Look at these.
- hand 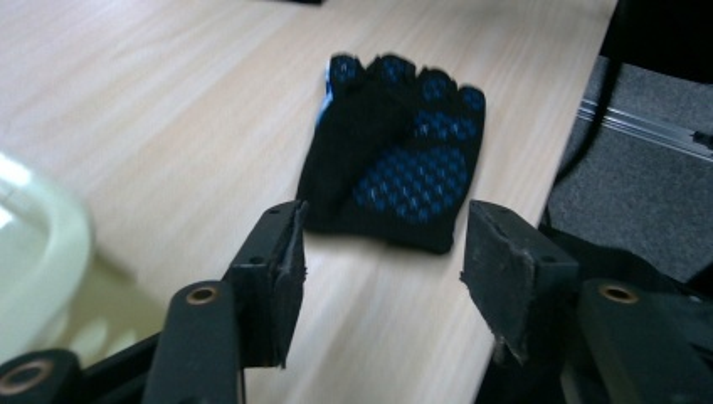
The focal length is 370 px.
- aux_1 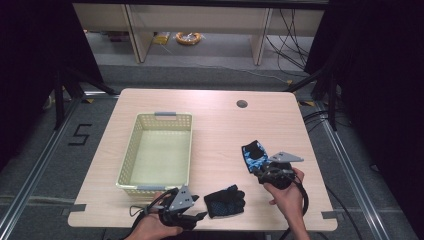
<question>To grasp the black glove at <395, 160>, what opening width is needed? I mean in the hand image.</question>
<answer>Approx. 7.8 cm.</answer>
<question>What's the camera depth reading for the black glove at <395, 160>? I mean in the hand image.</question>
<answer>Approx. 17.5 cm.</answer>
